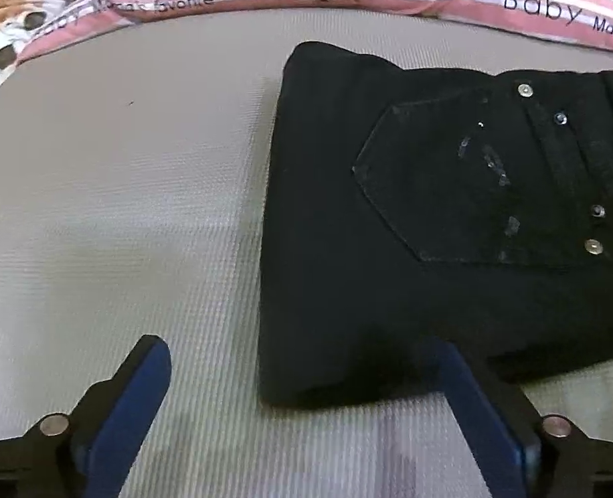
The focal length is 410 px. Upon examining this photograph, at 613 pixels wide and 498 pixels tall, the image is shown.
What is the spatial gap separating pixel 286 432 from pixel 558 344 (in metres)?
0.124

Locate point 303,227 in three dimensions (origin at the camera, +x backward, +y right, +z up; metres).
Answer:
(-0.189, -0.001, 0.010)

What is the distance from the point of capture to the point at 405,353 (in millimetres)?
153

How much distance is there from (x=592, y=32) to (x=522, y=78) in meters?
0.244

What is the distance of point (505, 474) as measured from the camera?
7.0cm

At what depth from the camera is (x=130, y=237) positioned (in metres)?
0.234

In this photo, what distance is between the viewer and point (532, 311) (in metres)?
0.160

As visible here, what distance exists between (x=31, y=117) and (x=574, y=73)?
470mm

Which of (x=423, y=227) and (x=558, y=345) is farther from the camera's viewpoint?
(x=423, y=227)

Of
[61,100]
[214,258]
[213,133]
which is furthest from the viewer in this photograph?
[61,100]

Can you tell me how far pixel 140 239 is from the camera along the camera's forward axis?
0.762 feet

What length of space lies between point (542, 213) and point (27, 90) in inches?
19.84

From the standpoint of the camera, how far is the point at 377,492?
150 millimetres

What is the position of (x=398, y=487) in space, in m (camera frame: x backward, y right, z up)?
(-0.150, 0.039, -0.101)

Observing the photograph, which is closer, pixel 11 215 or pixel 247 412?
pixel 247 412

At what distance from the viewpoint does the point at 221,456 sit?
0.161 meters

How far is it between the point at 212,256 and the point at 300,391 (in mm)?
102

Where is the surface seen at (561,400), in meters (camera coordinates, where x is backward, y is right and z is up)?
(-0.163, 0.123, -0.075)

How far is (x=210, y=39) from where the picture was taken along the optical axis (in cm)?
37.1

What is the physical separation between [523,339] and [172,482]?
162 millimetres

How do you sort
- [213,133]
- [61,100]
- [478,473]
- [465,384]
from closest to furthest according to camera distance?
1. [465,384]
2. [478,473]
3. [213,133]
4. [61,100]

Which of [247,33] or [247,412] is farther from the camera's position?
[247,33]

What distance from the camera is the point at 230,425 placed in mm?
170
